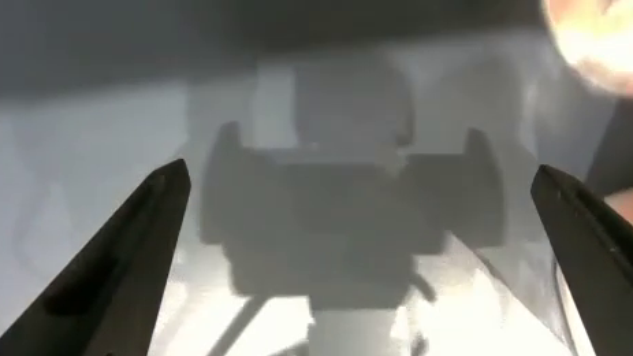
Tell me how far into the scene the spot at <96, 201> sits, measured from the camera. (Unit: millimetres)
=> 179 millimetres
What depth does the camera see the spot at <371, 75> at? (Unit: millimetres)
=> 182 millimetres
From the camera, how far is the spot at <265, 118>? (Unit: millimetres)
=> 181 millimetres
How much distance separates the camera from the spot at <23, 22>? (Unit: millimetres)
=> 184 millimetres
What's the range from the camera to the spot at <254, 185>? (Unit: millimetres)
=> 178 millimetres
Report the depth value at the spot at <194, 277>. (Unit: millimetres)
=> 176 millimetres
